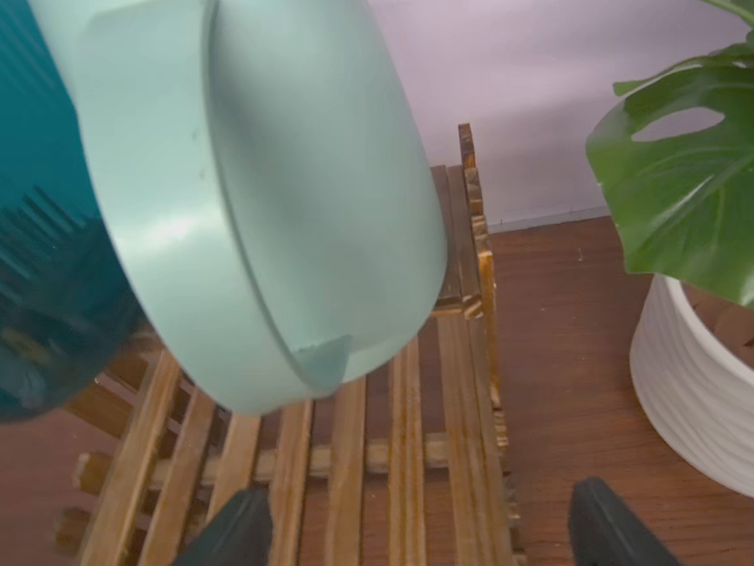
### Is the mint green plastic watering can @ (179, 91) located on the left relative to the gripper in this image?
Yes

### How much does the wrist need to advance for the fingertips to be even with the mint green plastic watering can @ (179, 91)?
The mint green plastic watering can @ (179, 91) is 1.4 in ahead.

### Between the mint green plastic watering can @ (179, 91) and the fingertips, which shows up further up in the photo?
The mint green plastic watering can @ (179, 91) is further up in the photo.

